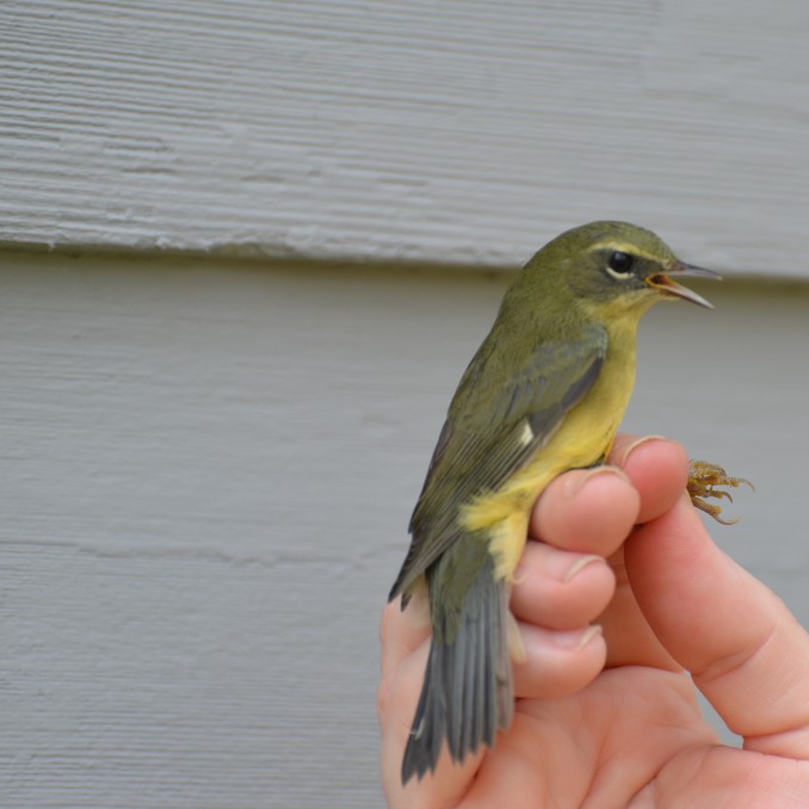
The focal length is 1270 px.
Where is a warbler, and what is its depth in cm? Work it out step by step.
Pixel: (512, 461)
Endpoints: (405, 778), (610, 221)
Apparent span = sqrt((610 - 405)^2 + (778 - 221)^2) = 594 px
Real span ≈ 11.2 cm
Depth = focal length * real span / apparent span = 1270 * 11.2 / 594 = 23.9 cm
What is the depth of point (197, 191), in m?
0.275
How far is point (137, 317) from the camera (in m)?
0.280
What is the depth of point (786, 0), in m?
0.298
